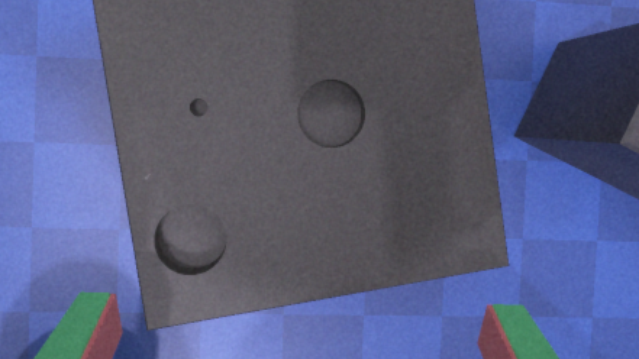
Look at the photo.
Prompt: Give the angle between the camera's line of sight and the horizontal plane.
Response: 79°.

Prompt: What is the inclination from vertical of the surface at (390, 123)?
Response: 90°.

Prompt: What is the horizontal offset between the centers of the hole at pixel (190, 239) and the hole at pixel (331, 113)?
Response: 0.05 m.

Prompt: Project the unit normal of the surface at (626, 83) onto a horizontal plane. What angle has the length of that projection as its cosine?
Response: 0°.

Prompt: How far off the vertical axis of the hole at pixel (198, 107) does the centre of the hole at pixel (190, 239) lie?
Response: 0.03 m.

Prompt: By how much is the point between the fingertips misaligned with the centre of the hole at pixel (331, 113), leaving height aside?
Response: 0.04 m.

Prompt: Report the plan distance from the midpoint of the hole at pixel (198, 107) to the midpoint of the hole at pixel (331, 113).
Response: 0.03 m.

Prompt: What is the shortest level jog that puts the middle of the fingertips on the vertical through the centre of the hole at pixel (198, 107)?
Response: 0.05 m.

